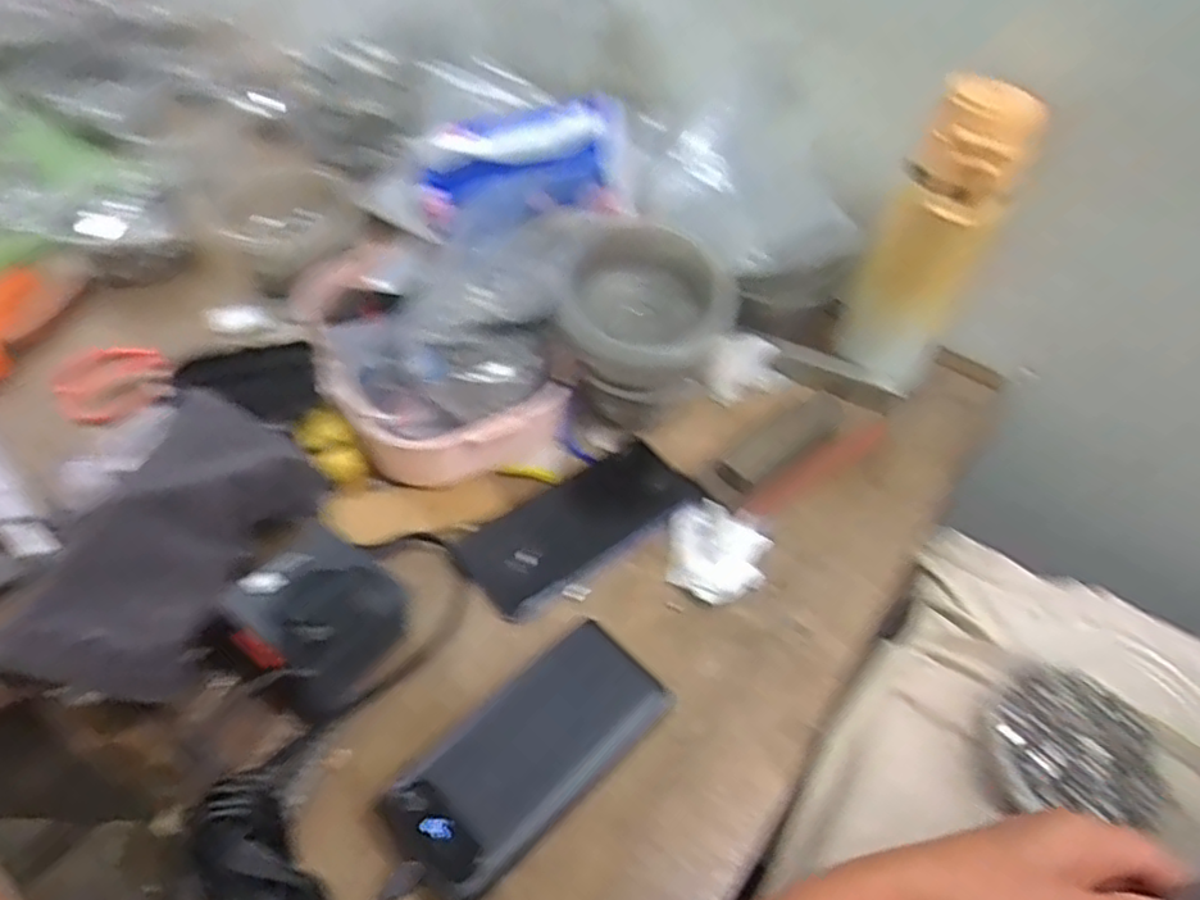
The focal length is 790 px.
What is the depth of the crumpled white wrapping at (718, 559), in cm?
52.5
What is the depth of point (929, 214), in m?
0.54
